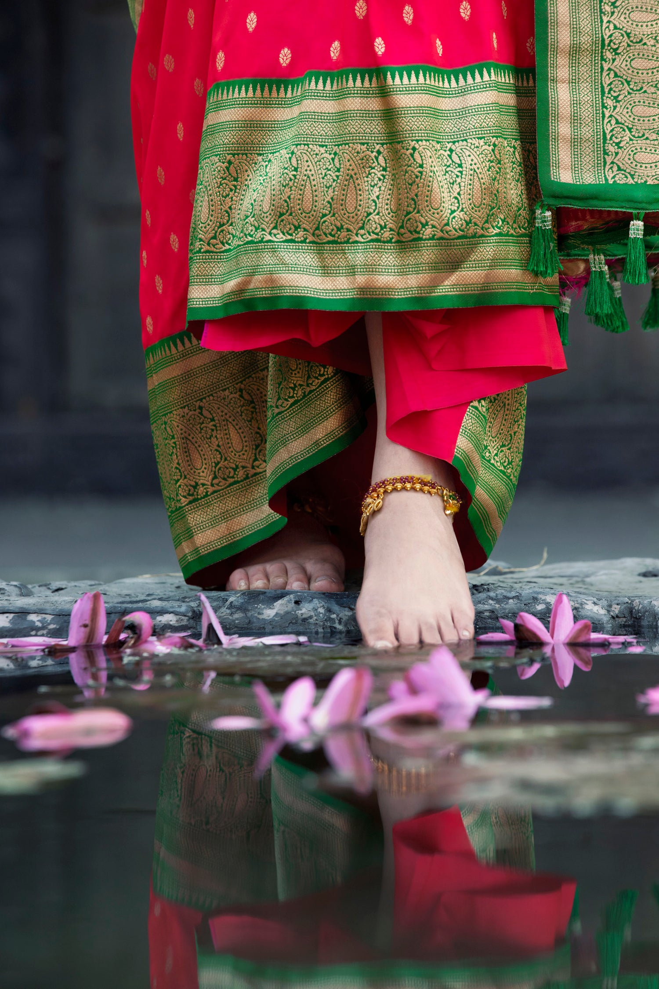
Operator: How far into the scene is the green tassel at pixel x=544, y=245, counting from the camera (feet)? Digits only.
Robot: 4.1
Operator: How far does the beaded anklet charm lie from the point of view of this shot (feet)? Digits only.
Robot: 4.1
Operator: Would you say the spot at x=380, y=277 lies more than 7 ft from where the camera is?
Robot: No
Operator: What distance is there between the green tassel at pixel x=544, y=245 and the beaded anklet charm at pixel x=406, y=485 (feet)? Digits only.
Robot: 0.8
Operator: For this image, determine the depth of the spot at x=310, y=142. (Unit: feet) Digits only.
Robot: 4.1
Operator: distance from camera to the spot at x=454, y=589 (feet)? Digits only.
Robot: 3.9
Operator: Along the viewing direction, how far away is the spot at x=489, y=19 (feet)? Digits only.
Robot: 4.2
